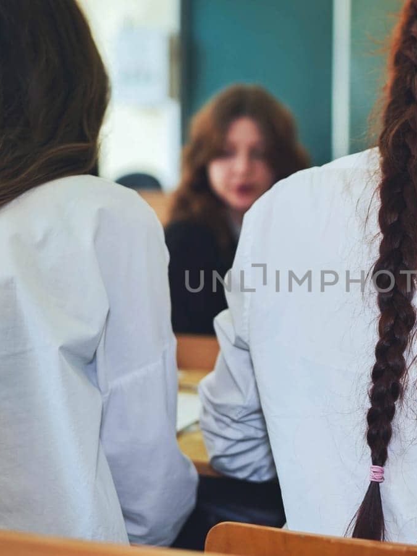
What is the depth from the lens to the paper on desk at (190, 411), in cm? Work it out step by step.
Edges: (181, 390), (180, 433)
Real span across the view ≈ 7.9 cm
Span in the image = √((181 − 180)² + (433 − 390)²) = 43 px
Focal length ≈ 820 px
Distance = focal length × real span ÷ span in the image = 820 × 7.9 ÷ 43 = 150.7 cm
